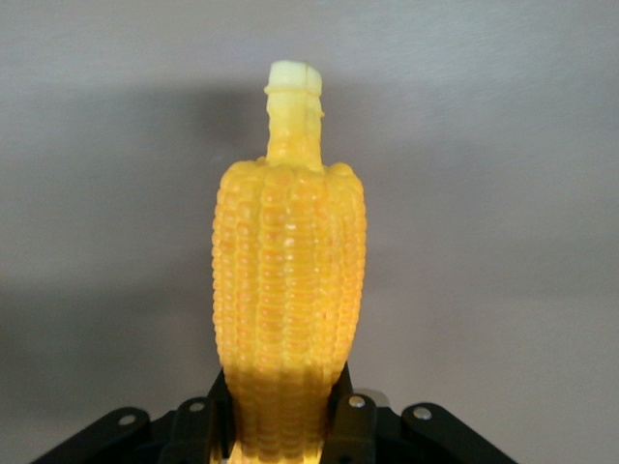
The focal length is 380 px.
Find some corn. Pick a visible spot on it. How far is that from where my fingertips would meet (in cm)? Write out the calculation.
Where the fingertips would meet: at (287, 369), depth ~ 16.4 cm
Corn: at (288, 226), depth ~ 10.1 cm
Forward = object depth - fingertip depth = 10.1 - 16.4 = -6.3 cm
Right of the fingertips ~ 0.5 cm
Down from the fingertips ~ -6.2 cm
Straight-line distance = sqrt(forward**2 + right**2 + down**2) = sqrt((-6.3)**2 + 0.5**2 + (-6.2)**2) = 8.9 cm
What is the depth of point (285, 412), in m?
0.118
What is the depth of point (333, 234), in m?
0.105
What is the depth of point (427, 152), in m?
0.207
